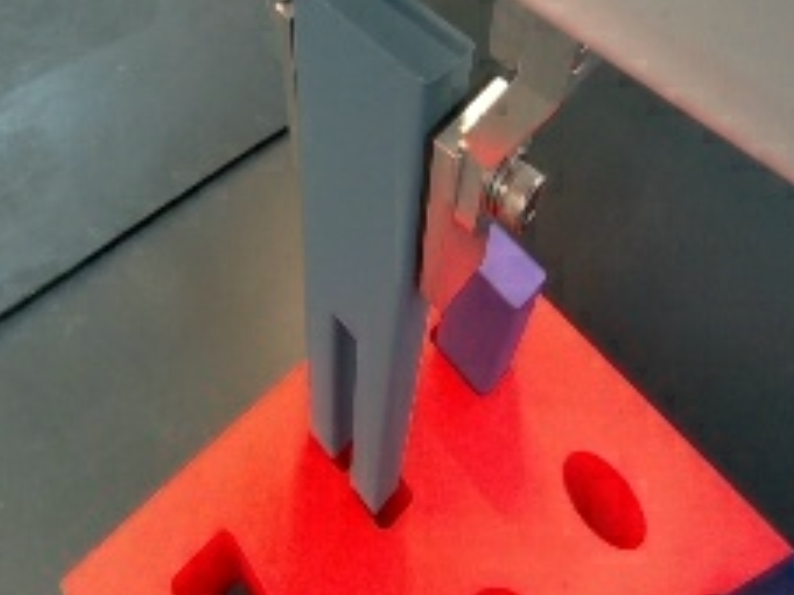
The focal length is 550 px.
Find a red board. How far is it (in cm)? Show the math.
Pixel: (550, 516)
Endpoints: (120, 530), (771, 530)
Size in pixels = 771 - 120 = 651 px
Actual size: about 26.8 cm
Distance from the camera = focal length * actual size / size in pixels = 550 * 26.8 / 651 = 22.6 cm
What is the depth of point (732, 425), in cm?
27.6
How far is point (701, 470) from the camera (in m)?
0.240
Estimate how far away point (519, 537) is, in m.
0.221
